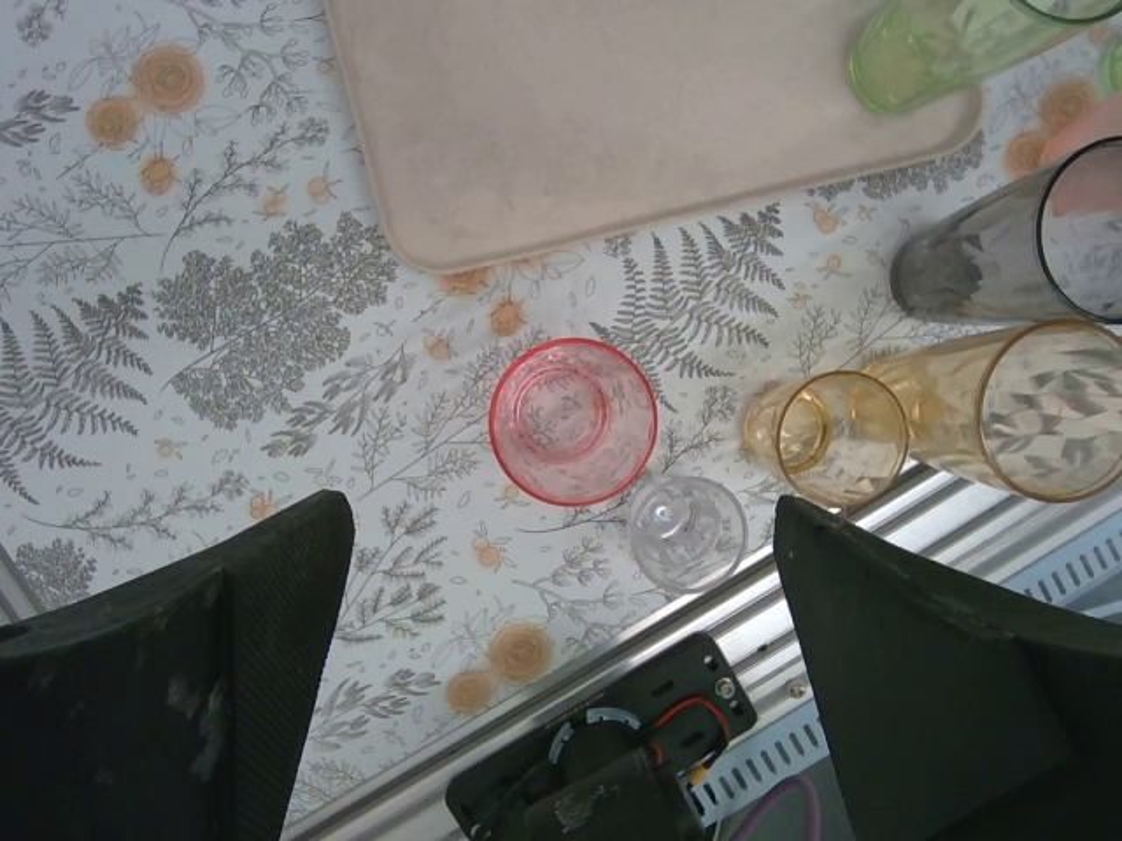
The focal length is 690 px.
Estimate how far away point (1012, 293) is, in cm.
33.0
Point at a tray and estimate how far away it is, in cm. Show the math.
Pixel: (528, 127)
Edge pixels: (360, 135), (972, 135)
Span in the image = 972 - 360 = 612 px
True span: about 38.3 cm
Depth = focal length * true span / span in the image = 690 * 38.3 / 612 = 43.2 cm
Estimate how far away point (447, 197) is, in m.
0.413
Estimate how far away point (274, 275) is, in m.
0.411
